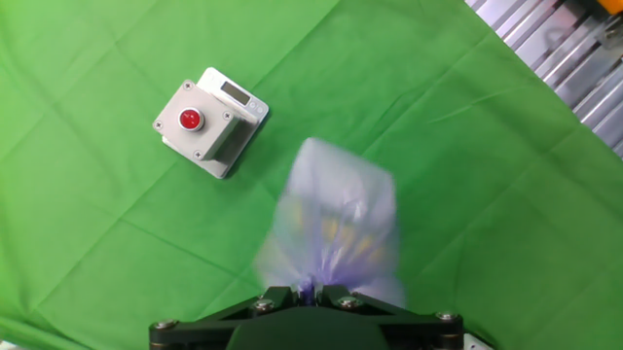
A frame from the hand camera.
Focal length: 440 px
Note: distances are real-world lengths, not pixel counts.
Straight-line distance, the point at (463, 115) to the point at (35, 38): 63 cm.
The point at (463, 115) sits 63 cm from the camera.
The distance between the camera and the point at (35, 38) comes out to 64 cm.
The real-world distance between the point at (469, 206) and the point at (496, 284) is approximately 12 cm.
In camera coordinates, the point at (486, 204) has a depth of 63 cm.
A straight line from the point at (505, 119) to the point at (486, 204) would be 12 cm long.
